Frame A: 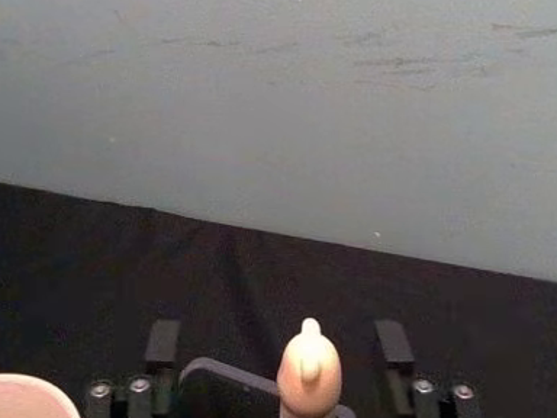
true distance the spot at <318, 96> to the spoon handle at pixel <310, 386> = 32.6 cm
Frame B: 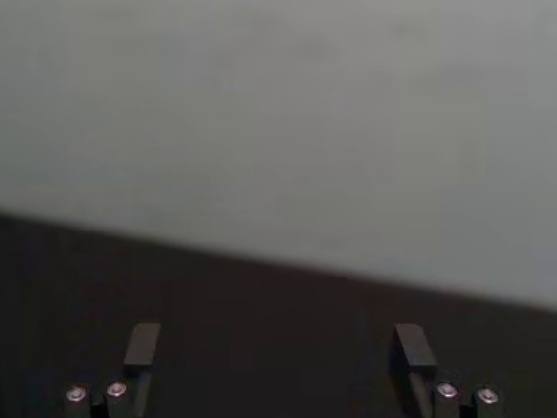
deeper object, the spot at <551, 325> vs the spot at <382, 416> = the spot at <551, 325>
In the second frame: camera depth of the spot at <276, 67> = 38.3 cm
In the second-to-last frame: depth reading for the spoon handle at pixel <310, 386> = 15.8 cm
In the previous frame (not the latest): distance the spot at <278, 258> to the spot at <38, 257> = 23.6 cm
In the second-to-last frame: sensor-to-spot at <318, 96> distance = 45.2 cm
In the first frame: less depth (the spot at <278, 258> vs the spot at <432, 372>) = the spot at <432, 372>
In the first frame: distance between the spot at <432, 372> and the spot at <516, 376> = 4.8 cm
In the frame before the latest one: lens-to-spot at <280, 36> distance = 44.4 cm
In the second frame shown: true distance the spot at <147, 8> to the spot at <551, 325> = 34.5 cm
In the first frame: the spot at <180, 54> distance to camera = 49.7 cm
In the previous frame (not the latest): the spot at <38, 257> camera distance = 53.9 cm
